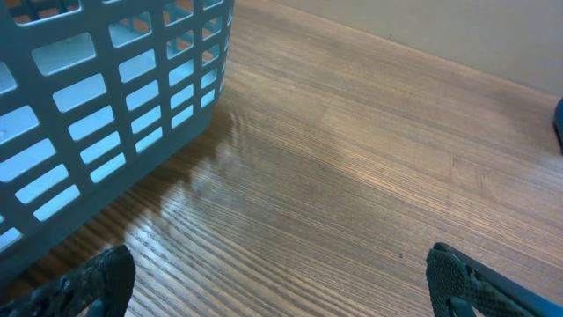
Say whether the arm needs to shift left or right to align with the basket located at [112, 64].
The answer is left.
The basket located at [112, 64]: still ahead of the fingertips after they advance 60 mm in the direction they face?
Yep
